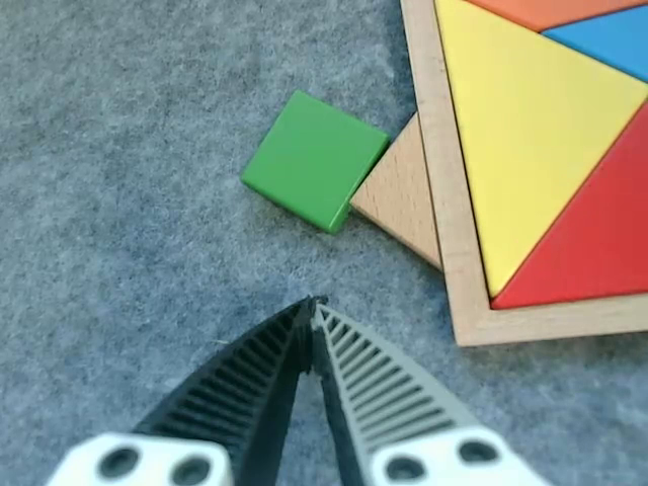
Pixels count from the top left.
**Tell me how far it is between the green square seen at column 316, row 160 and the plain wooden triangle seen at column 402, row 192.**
2.9 cm

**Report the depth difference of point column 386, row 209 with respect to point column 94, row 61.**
-5.4 cm

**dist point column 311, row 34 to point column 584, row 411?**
14.8 cm

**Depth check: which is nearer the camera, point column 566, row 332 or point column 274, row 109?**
Point column 566, row 332

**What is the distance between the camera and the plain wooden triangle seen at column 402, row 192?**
13.8 cm

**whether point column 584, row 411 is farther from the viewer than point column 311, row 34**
No

